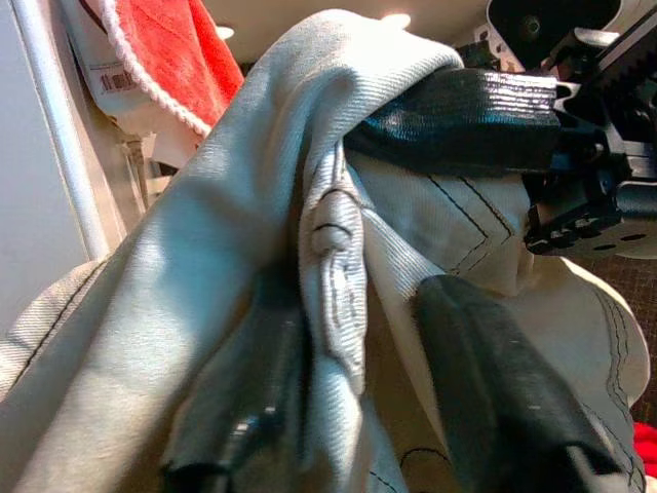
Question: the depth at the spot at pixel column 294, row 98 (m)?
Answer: About 0.082 m.

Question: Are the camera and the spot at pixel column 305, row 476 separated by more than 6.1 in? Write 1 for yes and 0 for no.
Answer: 0

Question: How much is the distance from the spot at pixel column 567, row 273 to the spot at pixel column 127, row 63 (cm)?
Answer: About 29.3 cm.

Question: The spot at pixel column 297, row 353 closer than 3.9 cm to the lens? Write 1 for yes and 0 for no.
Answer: 0

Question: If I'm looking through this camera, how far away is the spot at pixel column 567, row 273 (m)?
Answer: About 0.159 m.

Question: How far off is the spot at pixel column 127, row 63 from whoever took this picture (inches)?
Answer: About 11.1 in.

